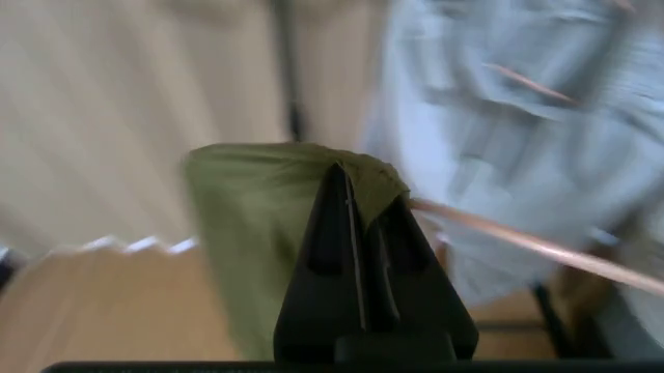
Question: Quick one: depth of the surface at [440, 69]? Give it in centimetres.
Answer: about 57.3 centimetres

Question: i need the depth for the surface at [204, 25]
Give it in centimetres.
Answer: about 70.4 centimetres

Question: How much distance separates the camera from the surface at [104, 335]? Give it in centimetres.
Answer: about 123.3 centimetres

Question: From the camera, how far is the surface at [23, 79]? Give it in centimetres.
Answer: about 80.7 centimetres

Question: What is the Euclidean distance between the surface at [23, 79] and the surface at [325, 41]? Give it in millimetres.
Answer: about 731 millimetres

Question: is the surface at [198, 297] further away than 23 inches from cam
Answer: yes

